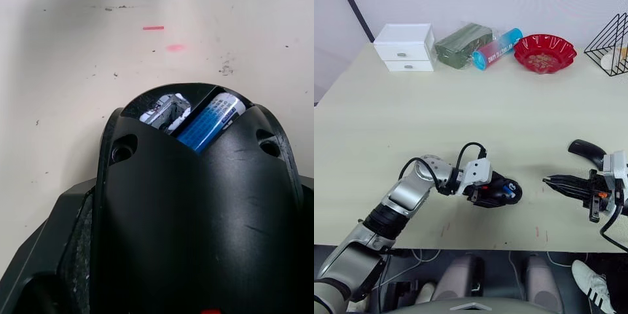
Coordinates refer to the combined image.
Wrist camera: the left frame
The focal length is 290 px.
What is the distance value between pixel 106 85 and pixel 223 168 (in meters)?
0.084

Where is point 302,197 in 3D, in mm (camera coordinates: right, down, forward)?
(40, 11, 78)

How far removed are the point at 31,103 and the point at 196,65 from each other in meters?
0.083

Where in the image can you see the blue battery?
(211, 121)

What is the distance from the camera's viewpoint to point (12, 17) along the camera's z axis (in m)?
0.172

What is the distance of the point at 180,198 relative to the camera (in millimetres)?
75

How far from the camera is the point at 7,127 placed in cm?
12.9

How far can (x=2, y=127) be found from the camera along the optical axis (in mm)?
129

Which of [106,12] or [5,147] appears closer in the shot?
[5,147]

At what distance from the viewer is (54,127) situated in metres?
0.128

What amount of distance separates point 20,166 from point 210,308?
0.301ft

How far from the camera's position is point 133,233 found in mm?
71

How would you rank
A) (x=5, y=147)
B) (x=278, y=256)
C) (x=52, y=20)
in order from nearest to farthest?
(x=278, y=256) < (x=5, y=147) < (x=52, y=20)

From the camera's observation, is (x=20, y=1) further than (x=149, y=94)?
Yes

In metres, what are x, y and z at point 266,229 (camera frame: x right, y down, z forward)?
(0.028, 0.018, 0.072)

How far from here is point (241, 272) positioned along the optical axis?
6.8 cm

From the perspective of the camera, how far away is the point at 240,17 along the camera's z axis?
0.163 metres

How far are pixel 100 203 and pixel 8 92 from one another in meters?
0.096
